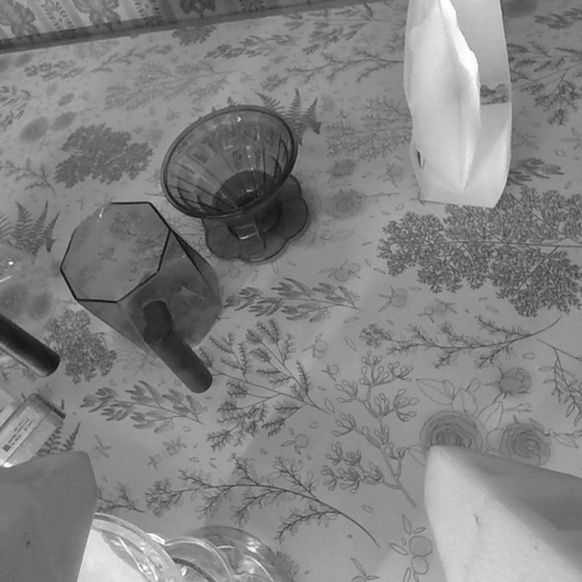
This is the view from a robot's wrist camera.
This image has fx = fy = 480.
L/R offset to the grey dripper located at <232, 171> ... 16mm left
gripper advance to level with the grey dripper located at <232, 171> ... 330mm
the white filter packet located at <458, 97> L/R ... Right
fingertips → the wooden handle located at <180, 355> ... 213mm
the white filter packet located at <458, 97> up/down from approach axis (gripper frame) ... 56mm up
